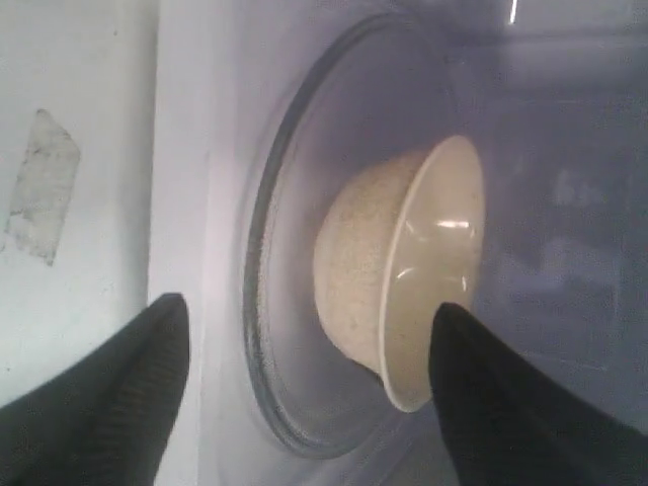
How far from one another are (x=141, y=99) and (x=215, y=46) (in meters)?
0.031

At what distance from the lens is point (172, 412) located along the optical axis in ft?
0.360

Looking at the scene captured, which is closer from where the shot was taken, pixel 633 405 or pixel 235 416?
pixel 235 416

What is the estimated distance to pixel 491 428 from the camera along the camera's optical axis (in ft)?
0.314

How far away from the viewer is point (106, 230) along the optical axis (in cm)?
18.1

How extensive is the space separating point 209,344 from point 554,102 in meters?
0.317

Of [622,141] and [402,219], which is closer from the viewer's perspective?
[402,219]

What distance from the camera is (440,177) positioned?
0.791ft

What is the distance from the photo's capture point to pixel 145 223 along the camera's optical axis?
0.174 metres

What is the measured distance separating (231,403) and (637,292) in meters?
0.314

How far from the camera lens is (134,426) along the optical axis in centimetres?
8.9

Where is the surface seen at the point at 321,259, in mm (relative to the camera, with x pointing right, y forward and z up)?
(0, 210, -16)

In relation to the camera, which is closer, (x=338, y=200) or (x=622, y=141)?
(x=338, y=200)

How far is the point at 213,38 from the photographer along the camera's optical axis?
0.170 meters

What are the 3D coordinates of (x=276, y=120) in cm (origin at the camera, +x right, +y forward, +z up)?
(-1.8, 20.2, 4.1)

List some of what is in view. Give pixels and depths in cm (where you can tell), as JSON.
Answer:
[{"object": "round glass turntable", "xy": [265, 335]}, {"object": "small cream-yellow ceramic bowl", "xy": [405, 274], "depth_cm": 25.9}]

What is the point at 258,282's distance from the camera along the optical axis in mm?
202
